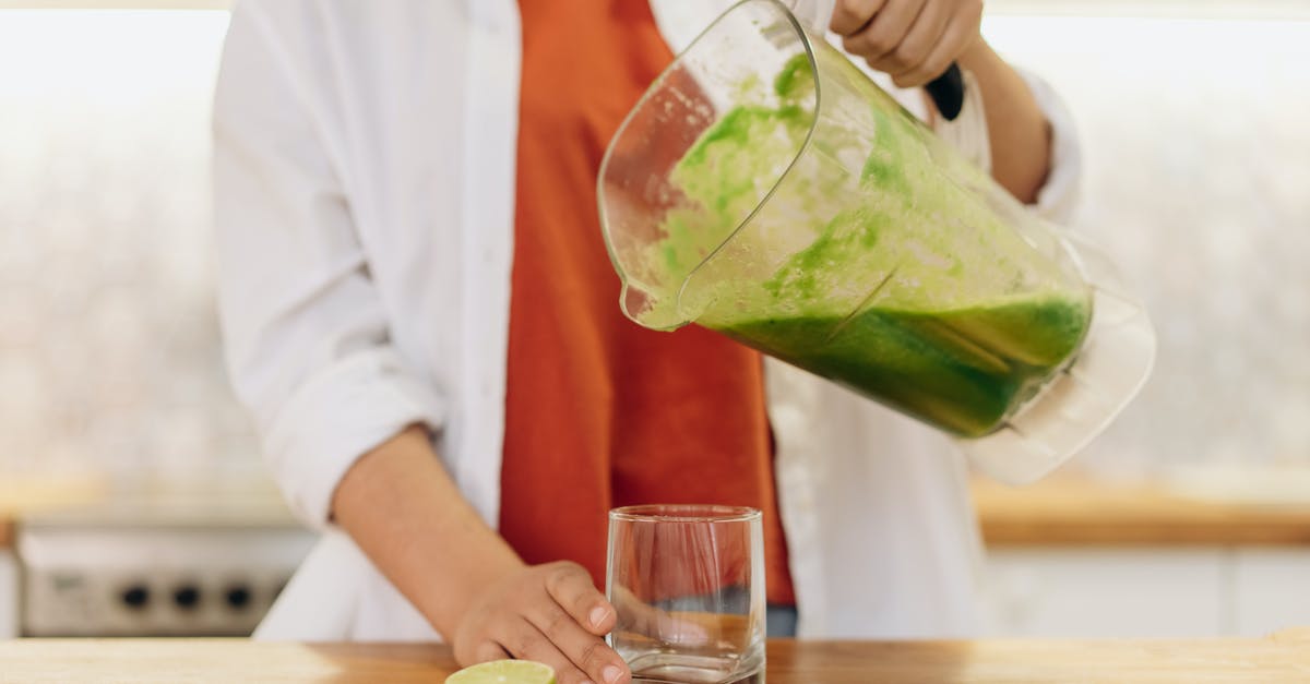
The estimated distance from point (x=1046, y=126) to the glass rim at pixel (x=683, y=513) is 48.0 cm.
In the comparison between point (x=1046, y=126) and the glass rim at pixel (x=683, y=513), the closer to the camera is the glass rim at pixel (x=683, y=513).
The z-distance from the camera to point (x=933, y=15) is 102.5 cm.
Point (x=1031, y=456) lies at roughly 109.7 cm from the camera.
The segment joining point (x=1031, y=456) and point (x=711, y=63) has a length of 30.2 cm.
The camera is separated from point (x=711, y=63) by 104.2 cm.
